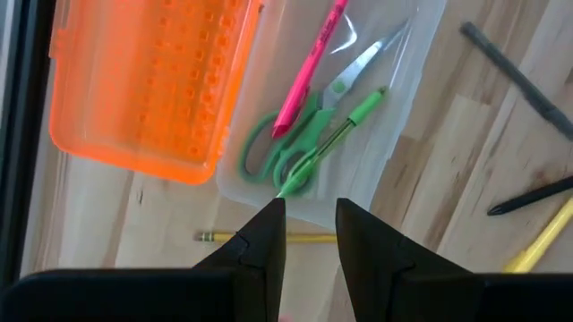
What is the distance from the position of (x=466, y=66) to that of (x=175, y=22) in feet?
0.845

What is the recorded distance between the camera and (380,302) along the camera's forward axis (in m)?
0.068

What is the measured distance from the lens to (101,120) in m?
0.252

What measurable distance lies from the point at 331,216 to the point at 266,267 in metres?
0.230

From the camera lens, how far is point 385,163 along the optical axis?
275 millimetres

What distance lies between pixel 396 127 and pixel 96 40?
269mm

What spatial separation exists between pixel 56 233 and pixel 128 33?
0.709 feet

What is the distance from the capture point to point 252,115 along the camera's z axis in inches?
10.44

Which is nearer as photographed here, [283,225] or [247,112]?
[283,225]

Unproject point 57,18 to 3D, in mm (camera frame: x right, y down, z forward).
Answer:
(-196, -124, 244)

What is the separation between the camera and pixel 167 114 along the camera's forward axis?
0.261 m

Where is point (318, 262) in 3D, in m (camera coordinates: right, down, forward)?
(0.030, 0.100, 0.295)

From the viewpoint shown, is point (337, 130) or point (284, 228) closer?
point (284, 228)

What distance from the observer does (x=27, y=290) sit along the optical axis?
3.4 centimetres

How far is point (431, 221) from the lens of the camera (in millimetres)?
284

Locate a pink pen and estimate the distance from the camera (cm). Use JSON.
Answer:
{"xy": [304, 75], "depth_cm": 24.4}

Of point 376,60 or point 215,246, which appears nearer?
point 376,60

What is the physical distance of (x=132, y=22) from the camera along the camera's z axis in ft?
0.798
